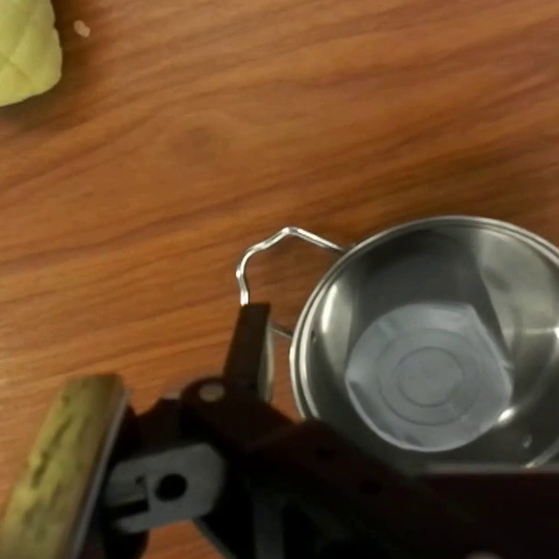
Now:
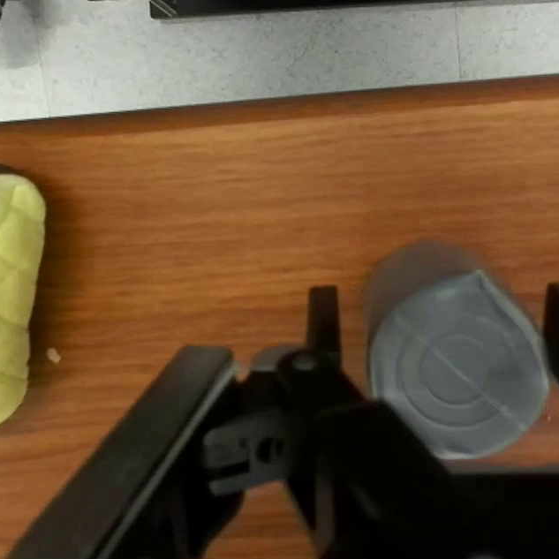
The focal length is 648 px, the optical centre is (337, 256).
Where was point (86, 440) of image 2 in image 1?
[139, 116]
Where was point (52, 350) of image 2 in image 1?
[78, 22]
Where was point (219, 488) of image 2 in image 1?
on the gripper
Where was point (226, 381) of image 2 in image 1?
on the gripper
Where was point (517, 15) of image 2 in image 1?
out of view
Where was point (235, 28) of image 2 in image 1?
out of view
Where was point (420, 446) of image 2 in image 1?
on the gripper
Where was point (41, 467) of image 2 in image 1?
[102, 159]
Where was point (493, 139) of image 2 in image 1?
out of view
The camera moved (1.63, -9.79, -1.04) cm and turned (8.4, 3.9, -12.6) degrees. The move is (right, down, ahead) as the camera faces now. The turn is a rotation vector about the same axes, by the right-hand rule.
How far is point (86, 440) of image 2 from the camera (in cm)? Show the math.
Match in image 1: (139, 116)
Lens distortion: small
Corrected for the turn = (139, 116) rotated by (-8.4, -3.9, 12.6) degrees = (121, 166)
Parallax in y = 166 − 440 = -274 px
Pixels from centre = 166 − 256 = -90 px
Depth = (focal length × move down − pixels from centre × move ahead) / parallax = (648 × (-9.79) − (-90) × (-1.04)) / (-274) = (-6343.92 − 93.6) / (-274) = -6437.52 / (-274) = 23.5 cm
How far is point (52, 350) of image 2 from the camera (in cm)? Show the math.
Match in image 1: (78, 22)
Lens distortion: small
Corrected for the turn = (78, 22) rotated by (-8.4, -3.9, 12.6) degrees = (86, 66)
Parallax in y = 66 − 350 = -284 px
Pixels from centre = 66 − 256 = -190 px
Depth = (focal length × move down − pixels from centre × move ahead) / parallax = (648 × (-9.79) − (-190) × (-1.04)) / (-284) = (-6343.92 − 197.6) / (-284) = -6541.52 / (-284) = 23.0 cm
